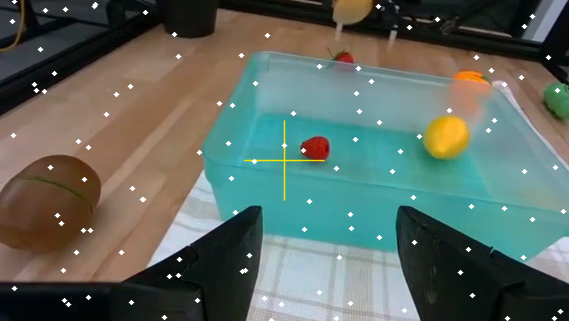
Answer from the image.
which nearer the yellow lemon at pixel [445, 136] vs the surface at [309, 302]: the surface at [309, 302]
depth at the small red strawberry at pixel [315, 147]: 304 millimeters
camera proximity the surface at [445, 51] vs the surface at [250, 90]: the surface at [250, 90]
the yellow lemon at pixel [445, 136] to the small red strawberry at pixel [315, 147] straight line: 127 millimeters
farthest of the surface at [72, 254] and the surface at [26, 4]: the surface at [26, 4]
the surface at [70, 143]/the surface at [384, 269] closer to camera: the surface at [384, 269]
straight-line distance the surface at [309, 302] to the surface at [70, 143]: 261 millimeters
